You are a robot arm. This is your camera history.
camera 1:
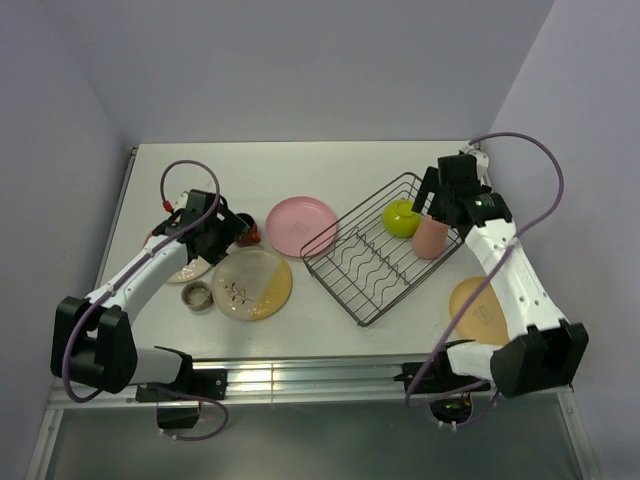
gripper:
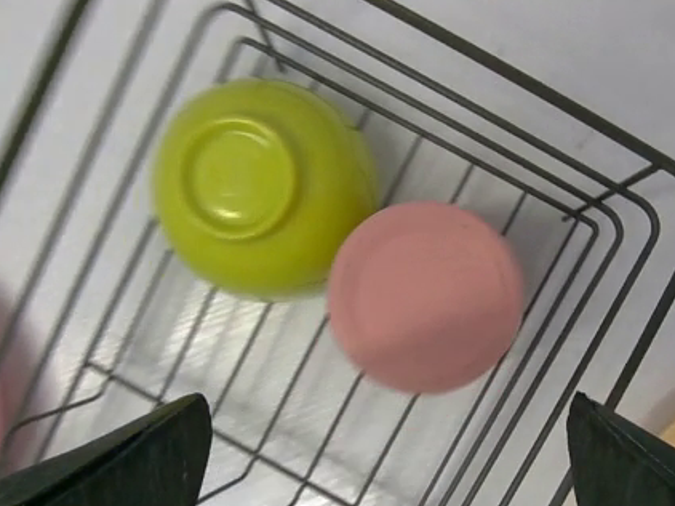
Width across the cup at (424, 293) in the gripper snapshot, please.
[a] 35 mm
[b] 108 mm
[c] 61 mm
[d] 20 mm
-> c
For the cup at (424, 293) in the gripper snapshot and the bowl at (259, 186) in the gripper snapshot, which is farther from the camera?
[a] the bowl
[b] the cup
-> a
